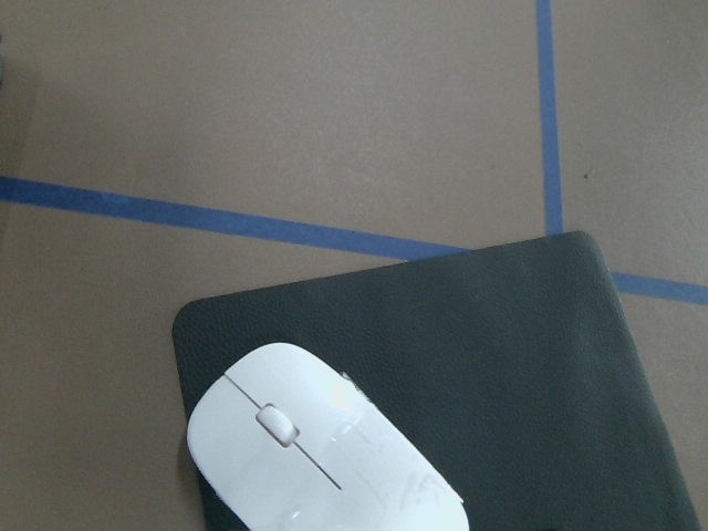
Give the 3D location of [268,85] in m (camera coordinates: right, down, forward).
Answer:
(-0.040, -0.086, 0.241)

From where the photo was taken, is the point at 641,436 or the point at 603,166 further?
the point at 603,166

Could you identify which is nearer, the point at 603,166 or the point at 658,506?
the point at 658,506

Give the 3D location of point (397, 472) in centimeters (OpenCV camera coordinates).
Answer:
(1.6, 7.3, 18.2)

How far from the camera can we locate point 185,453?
19.0 centimetres

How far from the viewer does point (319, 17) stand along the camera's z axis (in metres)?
0.260

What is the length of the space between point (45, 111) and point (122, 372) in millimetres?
114

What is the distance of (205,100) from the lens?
23.1cm

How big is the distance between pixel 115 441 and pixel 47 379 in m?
0.033

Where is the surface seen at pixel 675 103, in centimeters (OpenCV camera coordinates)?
(19.4, -9.9, 30.9)

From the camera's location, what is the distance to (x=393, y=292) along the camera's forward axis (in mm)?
227

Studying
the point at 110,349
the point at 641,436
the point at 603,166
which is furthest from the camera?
the point at 603,166

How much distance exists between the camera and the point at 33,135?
0.683ft

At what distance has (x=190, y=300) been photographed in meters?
0.206

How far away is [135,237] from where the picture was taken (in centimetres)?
20.7

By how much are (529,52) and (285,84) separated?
0.469 feet

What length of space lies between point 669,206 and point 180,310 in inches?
10.31

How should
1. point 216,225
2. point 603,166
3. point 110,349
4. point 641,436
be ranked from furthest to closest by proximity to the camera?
point 603,166
point 641,436
point 216,225
point 110,349

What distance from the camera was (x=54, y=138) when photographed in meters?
0.210

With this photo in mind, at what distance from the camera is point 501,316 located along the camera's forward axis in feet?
0.776

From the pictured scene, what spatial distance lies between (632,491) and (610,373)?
5.2 cm

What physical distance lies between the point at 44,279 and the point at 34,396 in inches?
1.71

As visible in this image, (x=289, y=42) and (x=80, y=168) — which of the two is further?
(x=289, y=42)
